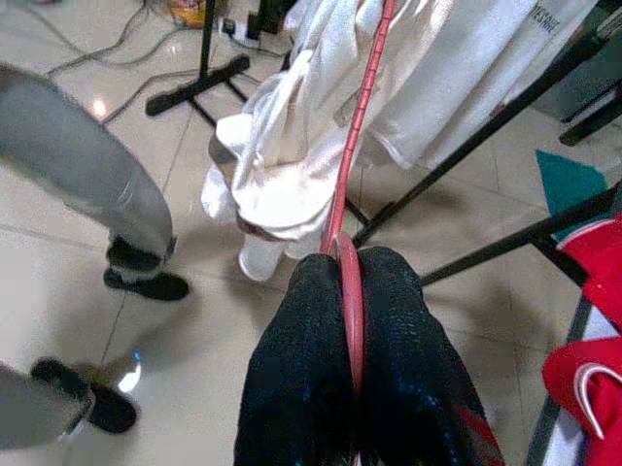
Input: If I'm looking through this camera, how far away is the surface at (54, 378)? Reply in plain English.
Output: From the viewpoint of this photo, the surface at (54, 378) is 49.3 cm away.
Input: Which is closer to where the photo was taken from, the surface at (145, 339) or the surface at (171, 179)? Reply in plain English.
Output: In the depth comparison of the surface at (145, 339) and the surface at (171, 179), the closer one is the surface at (145, 339).
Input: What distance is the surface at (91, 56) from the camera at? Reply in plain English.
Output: The z-distance from the camera to the surface at (91, 56) is 110.6 cm.
